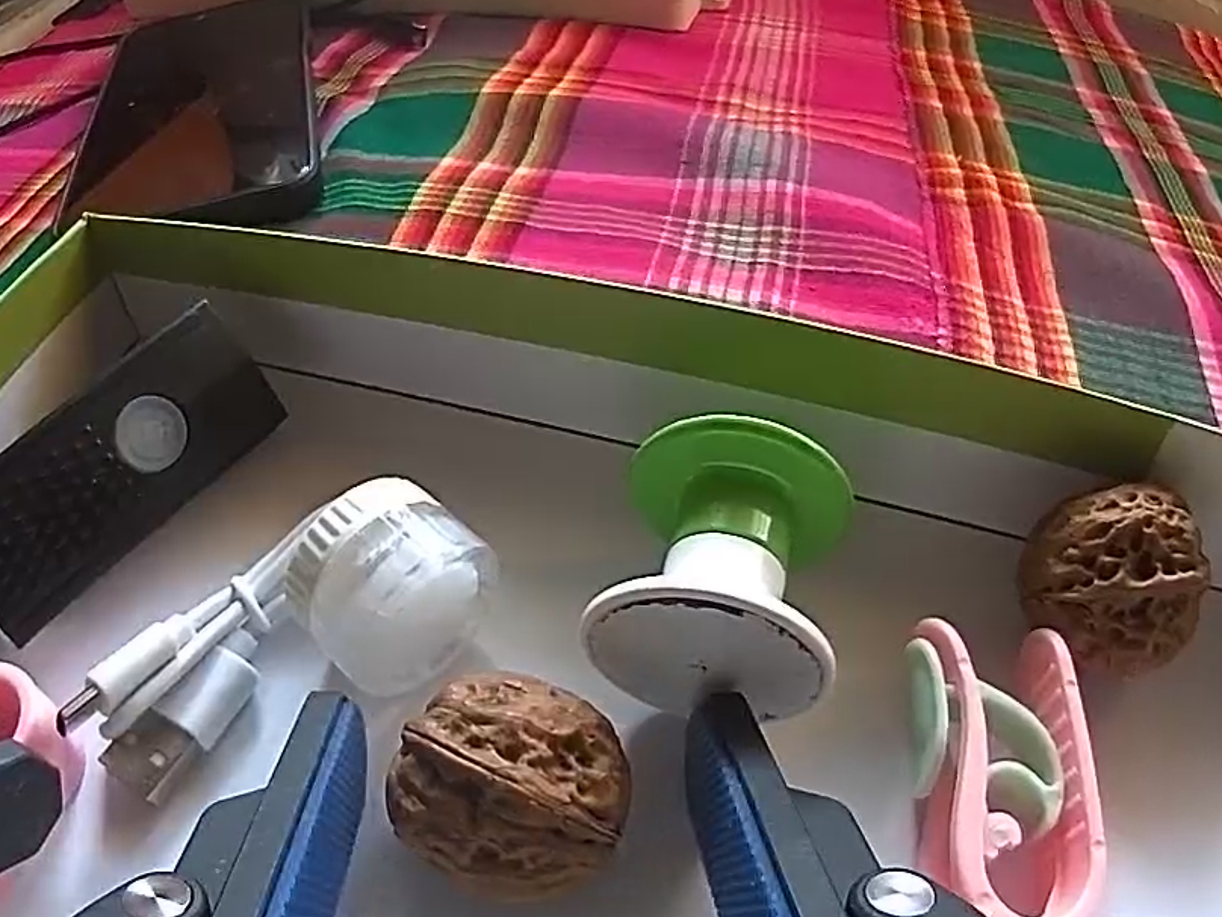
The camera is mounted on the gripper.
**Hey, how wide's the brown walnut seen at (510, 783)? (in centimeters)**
2.9

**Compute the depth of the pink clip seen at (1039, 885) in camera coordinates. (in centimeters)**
9.8

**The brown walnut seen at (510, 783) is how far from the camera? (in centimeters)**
10.4

